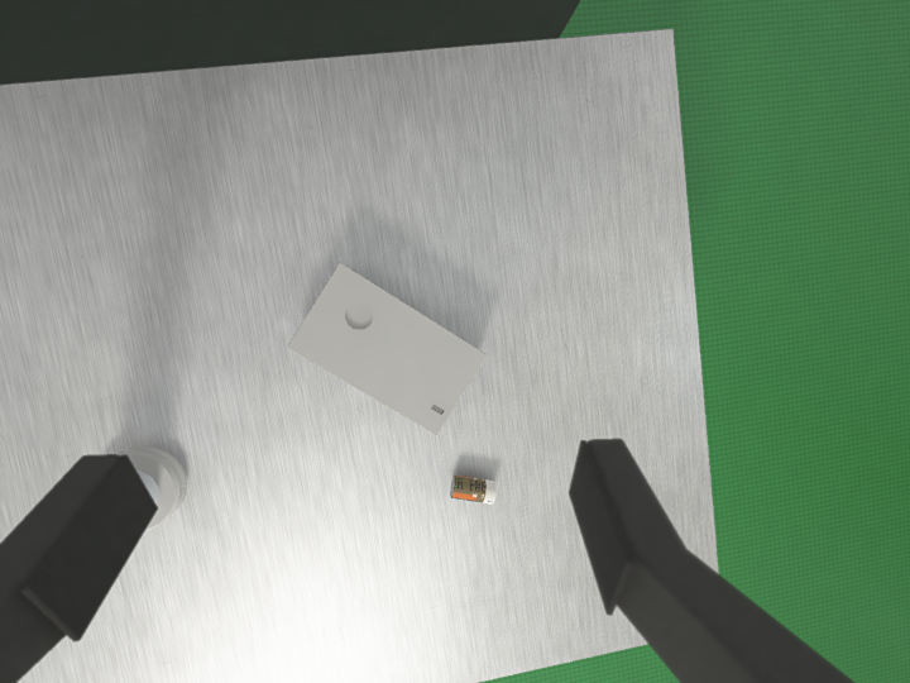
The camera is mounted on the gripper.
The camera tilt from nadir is 8°.
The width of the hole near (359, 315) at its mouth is 2.8 centimeters.
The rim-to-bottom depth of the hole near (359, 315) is 0.4 centimeters.
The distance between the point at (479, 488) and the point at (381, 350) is 19.8 centimeters.
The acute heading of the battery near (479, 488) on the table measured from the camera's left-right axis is 11°.
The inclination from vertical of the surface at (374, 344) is 90°.
